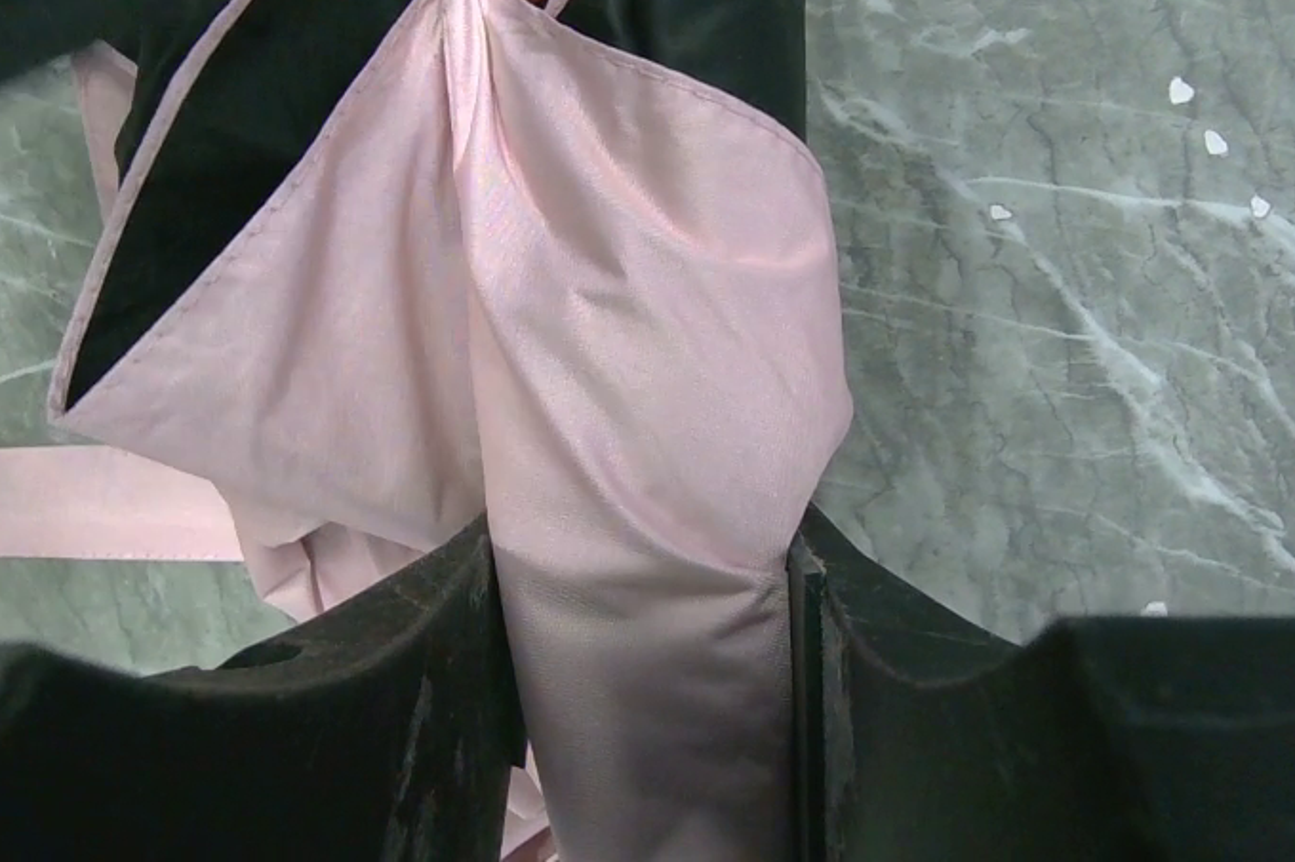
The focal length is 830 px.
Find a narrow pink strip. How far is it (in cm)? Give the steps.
Location: (40, 501)
Opposite edges: (59, 448), (59, 556)
Span in pixels = 556 - 448 = 108 px
Physical span ~ 2.8 cm
Distance from the camera = focal length * physical span / span in pixels = 830 * 2.8 / 108 = 21.5 cm
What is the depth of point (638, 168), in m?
0.104
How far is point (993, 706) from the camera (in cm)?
4.4
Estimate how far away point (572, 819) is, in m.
0.119
